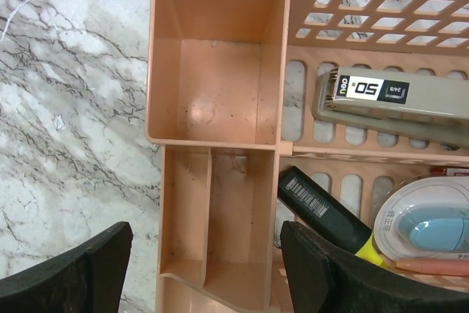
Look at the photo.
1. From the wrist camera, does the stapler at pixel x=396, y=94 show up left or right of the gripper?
Right for the stapler at pixel x=396, y=94.
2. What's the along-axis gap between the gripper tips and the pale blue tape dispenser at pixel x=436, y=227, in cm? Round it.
3 cm more.
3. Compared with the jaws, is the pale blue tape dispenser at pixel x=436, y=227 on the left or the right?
Should be right.
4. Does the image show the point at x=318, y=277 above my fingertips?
No.
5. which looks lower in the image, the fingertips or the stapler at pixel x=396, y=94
In the image, the fingertips appear lower than the stapler at pixel x=396, y=94.
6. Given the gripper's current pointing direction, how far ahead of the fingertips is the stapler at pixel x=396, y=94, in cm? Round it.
8 cm in the pointing direction.
